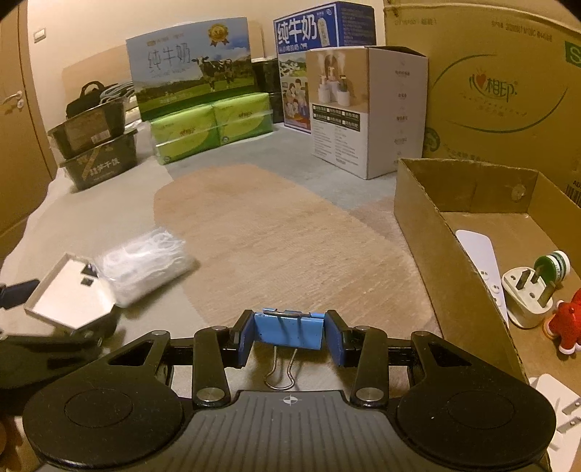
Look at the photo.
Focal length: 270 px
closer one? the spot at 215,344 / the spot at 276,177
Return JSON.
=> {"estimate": "spot at 215,344"}
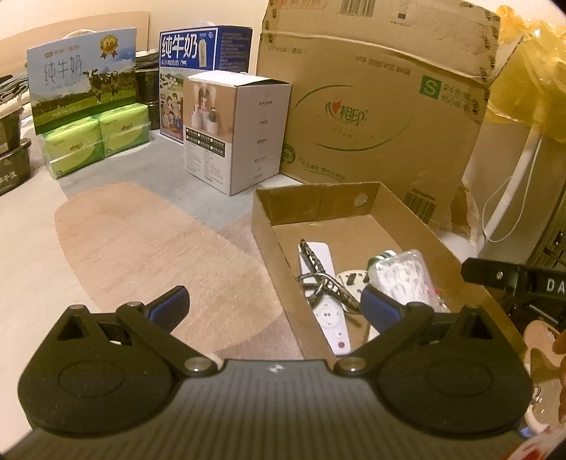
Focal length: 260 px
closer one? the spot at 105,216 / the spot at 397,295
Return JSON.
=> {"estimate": "spot at 397,295"}
